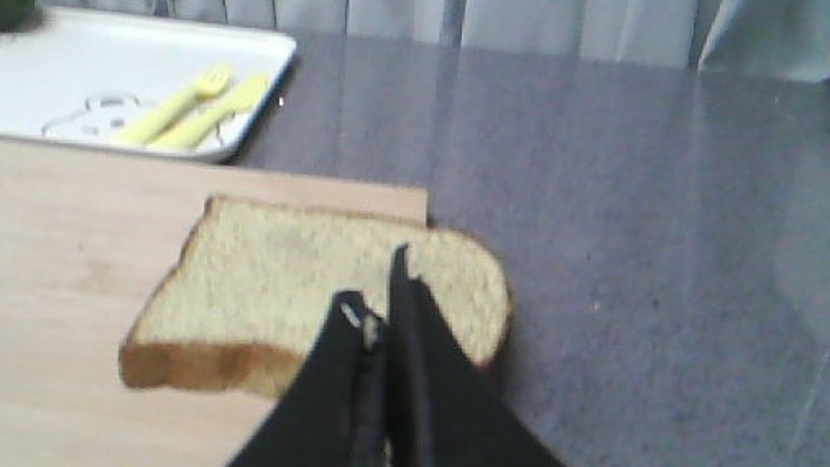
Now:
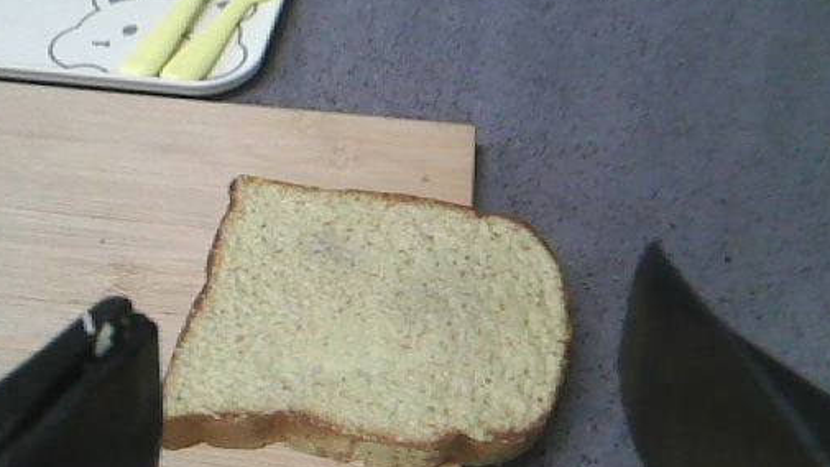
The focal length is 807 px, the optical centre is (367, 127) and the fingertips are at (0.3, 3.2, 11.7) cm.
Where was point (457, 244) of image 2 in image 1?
[411, 246]
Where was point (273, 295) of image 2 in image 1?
[242, 270]
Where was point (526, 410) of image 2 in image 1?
[472, 353]
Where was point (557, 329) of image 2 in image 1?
[499, 307]
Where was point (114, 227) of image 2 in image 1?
[92, 238]
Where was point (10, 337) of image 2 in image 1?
out of view
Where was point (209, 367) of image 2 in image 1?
[180, 313]
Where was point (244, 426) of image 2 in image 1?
[209, 357]
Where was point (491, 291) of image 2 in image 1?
[440, 277]
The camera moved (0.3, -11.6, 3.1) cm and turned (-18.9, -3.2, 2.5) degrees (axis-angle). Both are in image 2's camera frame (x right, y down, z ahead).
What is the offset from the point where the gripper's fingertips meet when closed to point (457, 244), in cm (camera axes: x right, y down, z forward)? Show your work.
Match in image 1: (411, 246)
Lens distortion: small
Corrected for the turn = (411, 246) rotated by (18.9, 3.2, -2.5) degrees = (457, -26)
Parallax in y = -26 − 244 = -270 px
Pixels from centre = -26 − 127 = -153 px
Depth = (focal length × move down − pixels from centre × move ahead) ÷ parallax = (807 × (-11.6) − (-153) × 3.1) ÷ (-270) = (-9361.2 − (-474.3)) ÷ (-270) = -8886.9 ÷ (-270) = 32.9 cm
Right of the camera = (x − centre x) × depth ÷ focal length = (457 − 367) × 32.9 ÷ 807 = 3.7 cm
Down from the camera = (y − centre y) × depth ÷ focal length = (244 − 127) × 32.9 ÷ 807 = 4.8 cm
From the fingertips = (right, down, depth) − fingertips = (3.7, 4.8, 32.9) − (0.3, 3.2, 11.7) = (3.4, 1.6, 21.2) cm
Between the fingers? no
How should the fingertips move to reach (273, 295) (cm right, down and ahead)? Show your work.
Match in image 1: (242, 270)
Lens distortion: small
Corrected for the turn = (242, 270) rotated by (18.9, 3.2, -2.5) degrees = (289, 6)
Parallax in y = 6 − 295 = -289 px
Pixels from centre = 6 − 127 = -121 px
Depth = (focal length × move down − pixels from centre × move ahead) ÷ parallax = (807 × (-11.6) − (-121) × 3.1) ÷ (-289) = (-9361.2 − (-375.1)) ÷ (-289) = -8986.1 ÷ (-289) = 31.1 cm
Right of the camera = (x − centre x) × depth ÷ focal length = (273 − 367) × 31.1 ÷ 807 = -3.6 cm
Down from the camera = (y − centre y) × depth ÷ focal length = (295 − 127) × 31.1 ÷ 807 = 6.5 cm
From the fingertips = (right, down, depth) − fingertips = (-3.6, 6.5, 31.1) − (0.3, 3.2, 11.7) = (-3.9, 3.3, 19.4) cm
Between the fingers? no
